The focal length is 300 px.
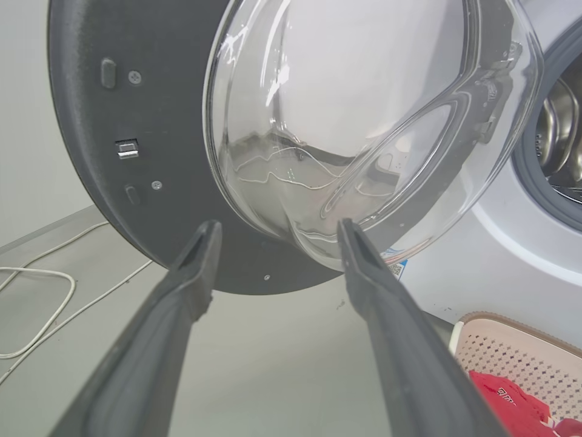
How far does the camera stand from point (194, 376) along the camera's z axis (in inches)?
21.96

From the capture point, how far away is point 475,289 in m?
0.561

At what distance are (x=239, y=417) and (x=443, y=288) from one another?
0.450 meters

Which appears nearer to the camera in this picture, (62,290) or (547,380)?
(547,380)

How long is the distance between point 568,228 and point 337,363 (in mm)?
456

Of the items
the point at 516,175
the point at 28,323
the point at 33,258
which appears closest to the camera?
the point at 516,175

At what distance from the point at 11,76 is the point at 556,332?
1189 millimetres

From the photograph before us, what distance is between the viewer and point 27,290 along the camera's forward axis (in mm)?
694

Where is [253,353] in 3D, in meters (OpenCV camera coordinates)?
(-0.076, 0.273, 0.603)

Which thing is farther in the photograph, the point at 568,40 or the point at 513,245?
the point at 513,245

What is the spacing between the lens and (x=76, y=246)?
2.783ft

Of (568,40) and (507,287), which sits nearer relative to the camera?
(568,40)

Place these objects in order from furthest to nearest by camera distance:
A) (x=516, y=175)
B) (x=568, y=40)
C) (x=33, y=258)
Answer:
(x=33, y=258) → (x=516, y=175) → (x=568, y=40)

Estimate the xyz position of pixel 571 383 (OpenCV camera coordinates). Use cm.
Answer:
(46.5, 27.4, 47.8)

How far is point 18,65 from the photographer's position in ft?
1.956

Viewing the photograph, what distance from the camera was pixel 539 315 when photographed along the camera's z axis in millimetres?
518

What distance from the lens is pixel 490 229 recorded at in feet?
1.658

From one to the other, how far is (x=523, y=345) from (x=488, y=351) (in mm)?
57

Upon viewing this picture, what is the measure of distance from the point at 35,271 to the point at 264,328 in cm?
62.9

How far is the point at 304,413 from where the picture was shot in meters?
0.517

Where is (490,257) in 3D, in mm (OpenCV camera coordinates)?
(346, 67, 517)

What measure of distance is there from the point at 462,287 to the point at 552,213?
0.650ft

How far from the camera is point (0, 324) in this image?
0.617m
